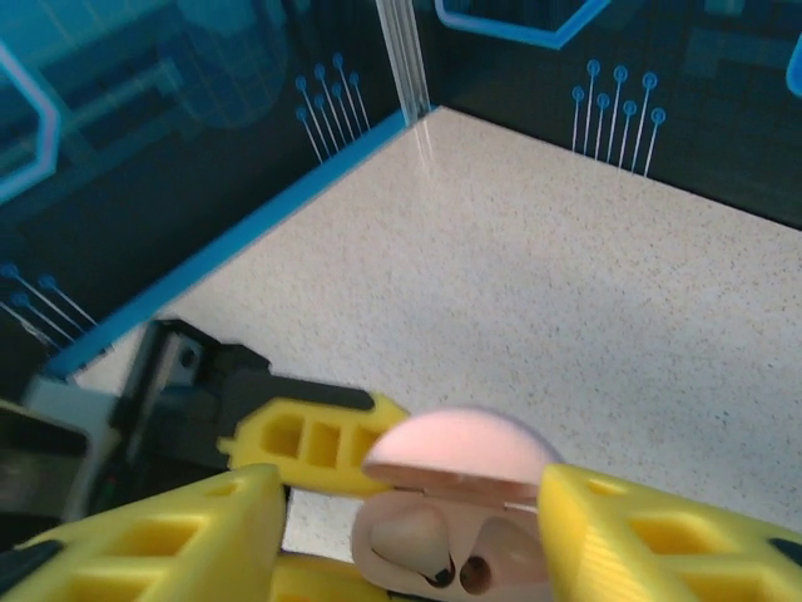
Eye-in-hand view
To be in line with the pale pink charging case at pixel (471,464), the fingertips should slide twelve millimetres to the right.
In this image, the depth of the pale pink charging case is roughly ninety-eight millimetres.
